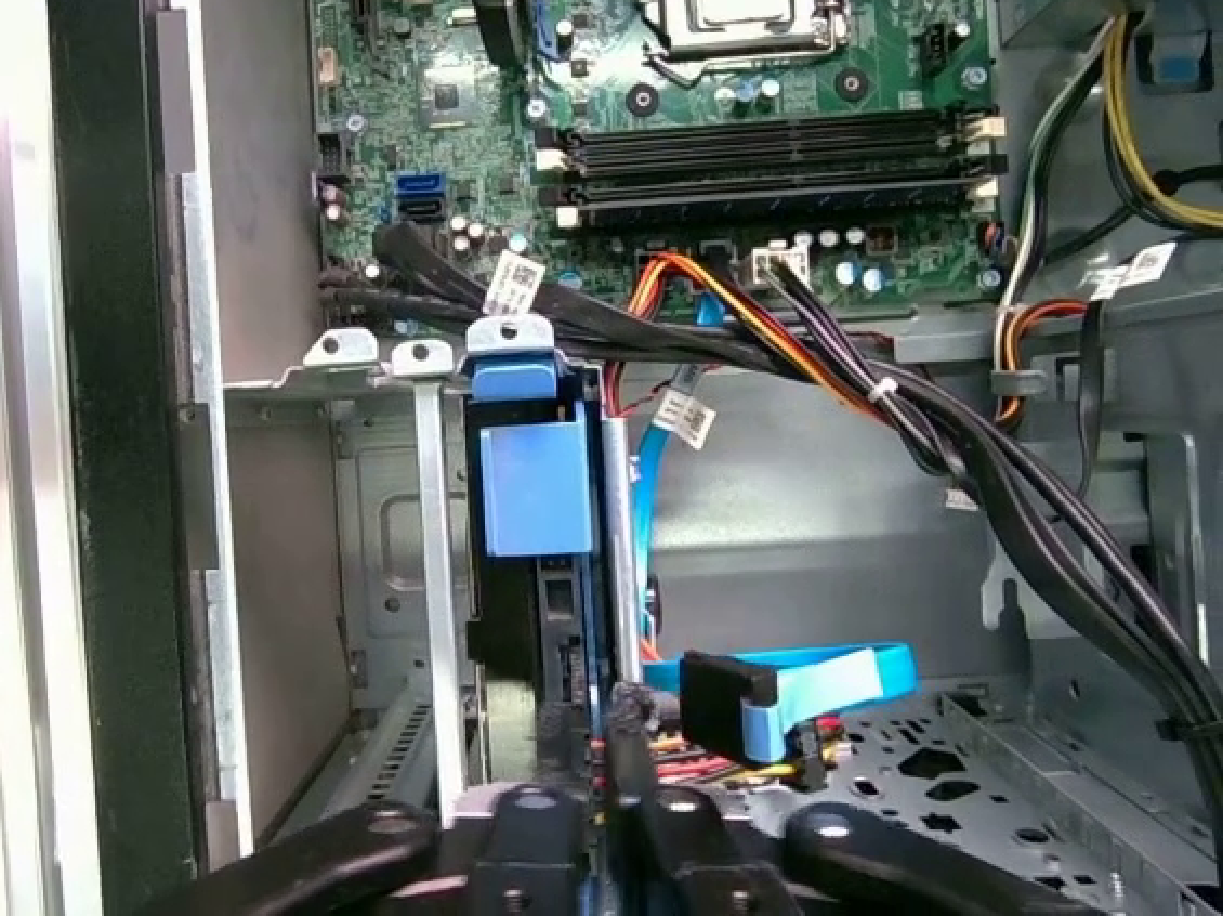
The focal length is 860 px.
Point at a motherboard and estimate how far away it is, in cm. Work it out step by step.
Position in the image: (576, 72)
Opposite edges: (314, 95), (992, 95)
Size in the image = 992 - 314 = 678 px
Actual size ≈ 24.5 cm
Depth = focal length * actual size / size in the image = 860 * 24.5 / 678 = 31.1 cm
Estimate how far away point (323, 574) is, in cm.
30.1
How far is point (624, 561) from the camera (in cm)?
18.1
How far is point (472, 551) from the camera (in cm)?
17.5
